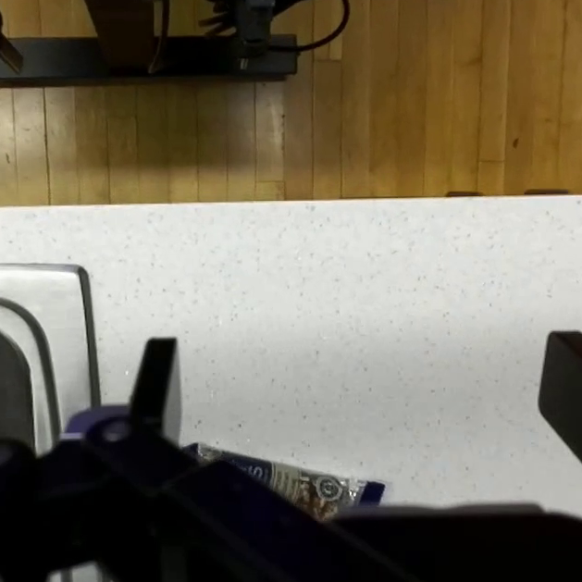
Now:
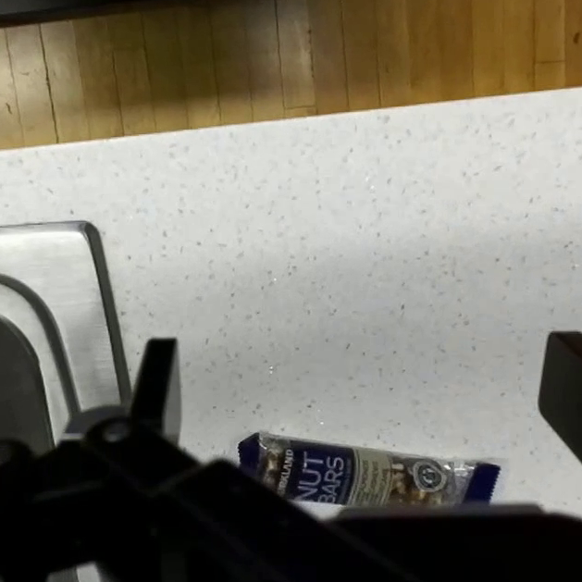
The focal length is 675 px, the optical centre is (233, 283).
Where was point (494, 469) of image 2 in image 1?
[381, 487]
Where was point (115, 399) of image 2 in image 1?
[87, 406]
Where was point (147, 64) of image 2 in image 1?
[137, 131]
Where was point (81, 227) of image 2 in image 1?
[75, 269]
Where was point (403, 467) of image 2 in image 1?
[309, 480]
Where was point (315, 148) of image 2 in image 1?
[258, 226]
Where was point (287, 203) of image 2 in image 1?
[234, 265]
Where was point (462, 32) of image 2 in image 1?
[416, 129]
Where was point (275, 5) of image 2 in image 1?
[255, 91]
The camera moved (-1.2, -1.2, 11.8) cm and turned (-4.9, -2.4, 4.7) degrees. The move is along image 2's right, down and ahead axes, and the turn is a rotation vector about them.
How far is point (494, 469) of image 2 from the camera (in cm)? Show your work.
Match in image 1: (381, 487)
Lens distortion: small
With the camera's turn undone = (381, 487) rotated by (4.9, 2.4, -4.7) degrees = (421, 414)
Parallax in x = 421 - 494 = -73 px
Pixels from centre = 421 - 233 = 188 px
Depth = (focal length * move right - pixels from centre * move ahead) / parallax = (675 * (-1.2) - 188 * 11.8) / (-73) = (-810 - 2218.4) / (-73) = -3028.4 / (-73) = 41.5 cm
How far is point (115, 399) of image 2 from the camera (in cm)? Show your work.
Match in image 1: (87, 406)
Lens distortion: small
With the camera's turn undone = (87, 406) rotated by (4.9, 2.4, -4.7) degrees = (126, 357)
Parallax in y = 357 - 399 = -42 px
Pixels from centre = 357 - 283 = 74 px
Depth = (focal length * move down - pixels from centre * move ahead) / parallax = (675 * (-1.2) - 74 * 11.8) / (-42) = (-810 - 873.2) / (-42) = -1683.2 / (-42) = 40.1 cm
